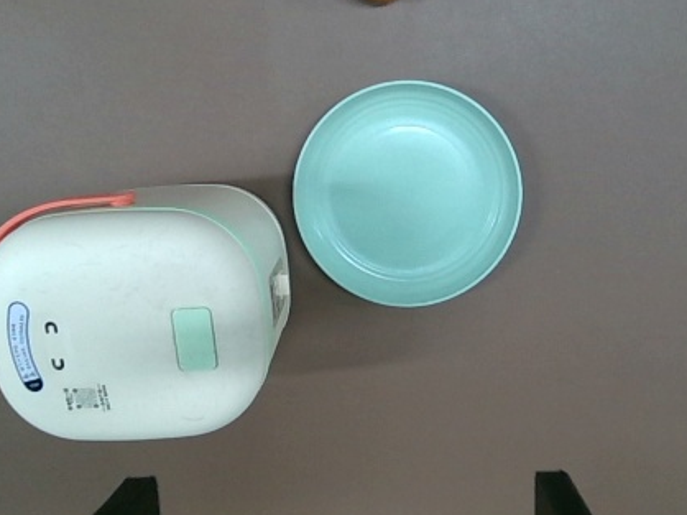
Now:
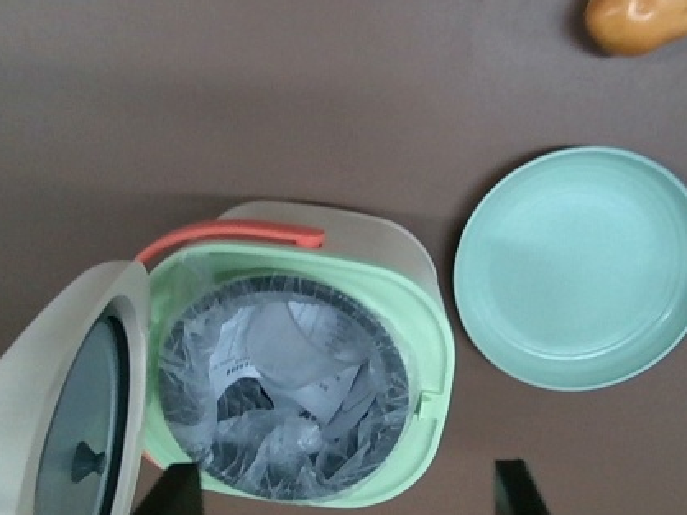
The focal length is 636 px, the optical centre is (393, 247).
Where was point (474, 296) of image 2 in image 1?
[322, 237]
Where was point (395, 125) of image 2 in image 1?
[220, 104]
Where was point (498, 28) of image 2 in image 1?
[284, 2]
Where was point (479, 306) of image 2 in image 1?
[329, 245]
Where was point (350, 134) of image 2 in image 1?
[185, 119]
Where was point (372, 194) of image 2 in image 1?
[216, 167]
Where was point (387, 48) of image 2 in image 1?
[196, 40]
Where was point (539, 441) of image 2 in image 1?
[424, 360]
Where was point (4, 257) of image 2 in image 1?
out of view
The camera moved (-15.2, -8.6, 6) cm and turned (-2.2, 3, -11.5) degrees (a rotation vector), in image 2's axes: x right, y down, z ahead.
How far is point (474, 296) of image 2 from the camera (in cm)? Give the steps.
Match in image 1: (322, 237)
Lens distortion: small
Without the rotation = (322, 237) rotated by (2.2, -3, 11.5) degrees = (294, 195)
Disparity in x = 294 - 474 = -180 px
Pixels from centre = 294 - 393 = -99 px
Depth = (focal length * move right - pixels from centre * move ahead) / disparity = (636 * (-15.2) - (-99) * 6) / (-180) = (-9667.2 - (-594)) / (-180) = -9073.2 / (-180) = 50.4 cm
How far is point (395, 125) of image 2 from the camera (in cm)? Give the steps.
Match in image 1: (220, 104)
Lens distortion: small
Without the rotation = (220, 104) rotated by (2.2, -3, 11.5) degrees = (217, 40)
Disparity in x = 217 - 395 = -178 px
Pixels from centre = 217 - 393 = -176 px
Depth = (focal length * move right - pixels from centre * move ahead) / disparity = (636 * (-15.2) - (-176) * 6) / (-178) = (-9667.2 - (-1056)) / (-178) = -8611.2 / (-178) = 48.4 cm
